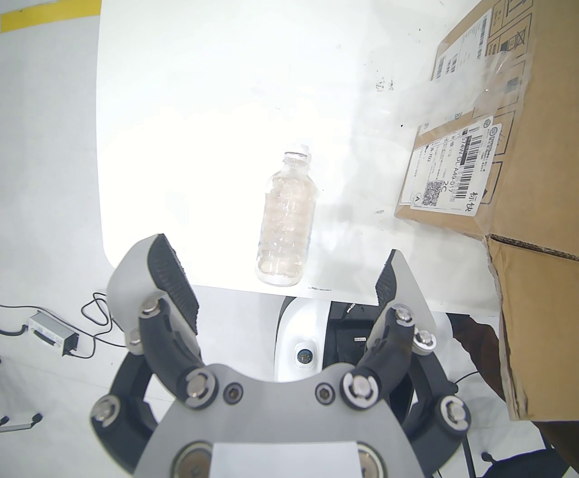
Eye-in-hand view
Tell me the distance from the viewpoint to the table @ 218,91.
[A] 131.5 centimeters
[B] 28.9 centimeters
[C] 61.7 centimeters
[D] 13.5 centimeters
[B]
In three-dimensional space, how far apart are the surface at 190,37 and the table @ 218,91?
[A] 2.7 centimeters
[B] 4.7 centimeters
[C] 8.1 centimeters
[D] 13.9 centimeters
[C]
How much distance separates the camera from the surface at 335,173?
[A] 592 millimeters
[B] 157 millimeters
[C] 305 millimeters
[C]
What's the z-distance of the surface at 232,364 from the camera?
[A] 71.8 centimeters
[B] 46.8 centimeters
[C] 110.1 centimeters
[C]
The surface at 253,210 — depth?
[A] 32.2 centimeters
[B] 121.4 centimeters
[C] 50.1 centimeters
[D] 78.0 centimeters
[A]
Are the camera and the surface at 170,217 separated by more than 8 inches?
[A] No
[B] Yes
[B]
